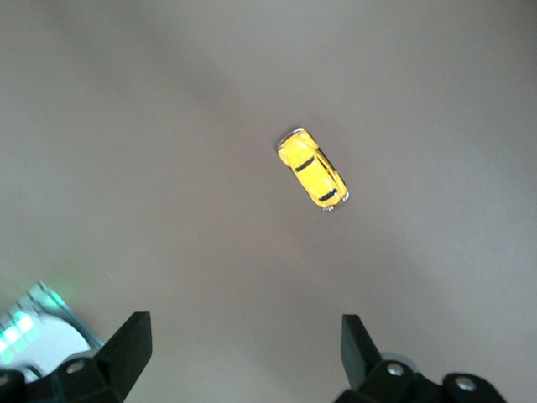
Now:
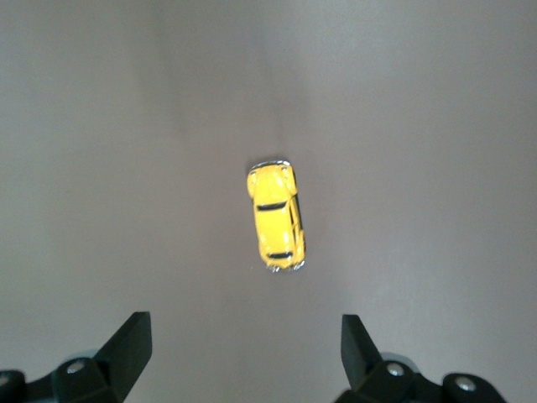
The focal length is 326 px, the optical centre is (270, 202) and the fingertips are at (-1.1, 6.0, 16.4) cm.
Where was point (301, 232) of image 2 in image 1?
[335, 172]
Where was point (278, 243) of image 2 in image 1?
[323, 188]
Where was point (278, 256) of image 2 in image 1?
[327, 196]
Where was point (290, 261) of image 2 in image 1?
[338, 196]
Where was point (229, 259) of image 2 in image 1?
[295, 218]
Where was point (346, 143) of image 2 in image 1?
[335, 93]
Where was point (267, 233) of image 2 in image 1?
[311, 184]
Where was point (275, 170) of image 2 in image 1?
[295, 138]
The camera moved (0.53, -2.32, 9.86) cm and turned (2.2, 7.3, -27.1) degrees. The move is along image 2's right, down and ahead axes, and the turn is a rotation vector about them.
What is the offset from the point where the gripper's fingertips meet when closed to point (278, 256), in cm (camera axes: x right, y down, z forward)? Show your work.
In image 1: (327, 196)
Lens distortion: small
Without the rotation = (327, 196) rotated by (-2.2, -7.3, 27.1) degrees = (280, 225)
Shift in y = 225 - 256 = -31 px
Pixels from centre = 225 - 202 = 23 px
Depth = (focal length * move down - pixels from centre * move ahead) / shift = (326 * (-2.32) - 23 * 9.86) / (-31) = (-756.32 - 226.78) / (-31) = -983.1 / (-31) = 31.7 cm
Right of the camera = (x - centre x) * depth / focal length = (278 - 270) * 31.7 / 326 = 0.8 cm
Down from the camera = (y - centre y) * depth / focal length = (256 - 202) * 31.7 / 326 = 5.3 cm
From the fingertips = (right, down, depth) - fingertips = (0.8, 5.3, 31.7) - (-1.1, 6.0, 16.4) = (1.9, -0.7, 15.3) cm
Between the fingers? no
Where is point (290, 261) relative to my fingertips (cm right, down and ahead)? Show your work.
In image 1: (338, 196)
Lens distortion: small
Without the rotation = (338, 196) rotated by (-2.2, -7.3, 27.1) degrees = (290, 230)
Shift in y = 230 - 261 = -31 px
Pixels from centre = 230 - 202 = 28 px
Depth = (focal length * move down - pixels from centre * move ahead) / shift = (326 * (-2.32) - 28 * 9.86) / (-31) = (-756.32 - 276.08) / (-31) = -1032.4 / (-31) = 33.3 cm
Right of the camera = (x - centre x) * depth / focal length = (290 - 270) * 33.3 / 326 = 2.0 cm
Down from the camera = (y - centre y) * depth / focal length = (261 - 202) * 33.3 / 326 = 6.0 cm
From the fingertips = (right, down, depth) - fingertips = (2.0, 6.0, 33.3) - (-1.1, 6.0, 16.4) = (3.1, 0.0, 16.9) cm
Between the fingers? no
